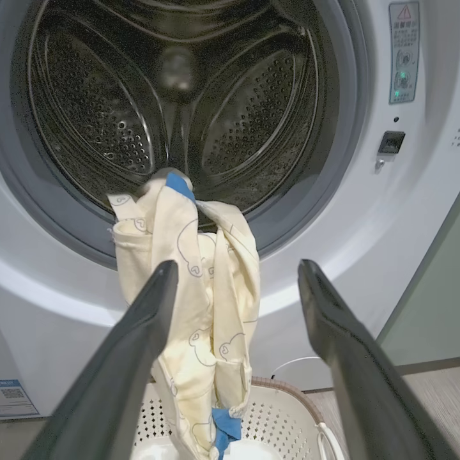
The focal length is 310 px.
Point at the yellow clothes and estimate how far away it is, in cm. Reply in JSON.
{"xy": [190, 306], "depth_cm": 35.9}
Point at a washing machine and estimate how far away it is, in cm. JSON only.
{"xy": [406, 211], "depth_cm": 34.0}
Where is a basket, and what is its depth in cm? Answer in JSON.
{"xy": [279, 409], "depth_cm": 45.1}
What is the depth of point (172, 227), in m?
0.339
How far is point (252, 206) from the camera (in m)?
0.406
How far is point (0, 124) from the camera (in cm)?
24.7
